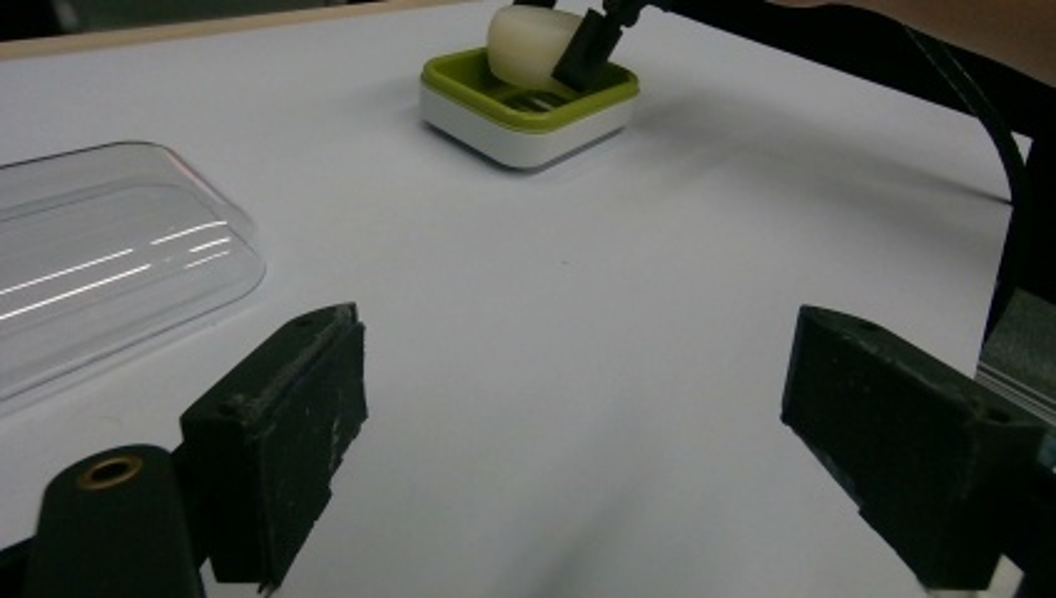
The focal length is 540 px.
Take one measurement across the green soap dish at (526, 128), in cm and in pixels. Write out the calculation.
Physical size ≈ 13.2 cm
Opposite edges: (421, 97), (624, 124)
Size in pixels = √((624 − 421)² + (124 − 97)²) = 205 px
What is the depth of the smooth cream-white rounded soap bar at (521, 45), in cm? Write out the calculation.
Physical size ≈ 4.3 cm
Opposite edges: (489, 39), (560, 53)
Size in pixels = √((560 − 489)² + (53 − 39)²) = 72 px
Depth = focal length × physical size ÷ size in pixels = 540 × 4.3 ÷ 72 = 32.2 cm
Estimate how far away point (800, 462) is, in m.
0.201
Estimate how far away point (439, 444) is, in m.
0.182
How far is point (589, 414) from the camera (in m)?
0.201
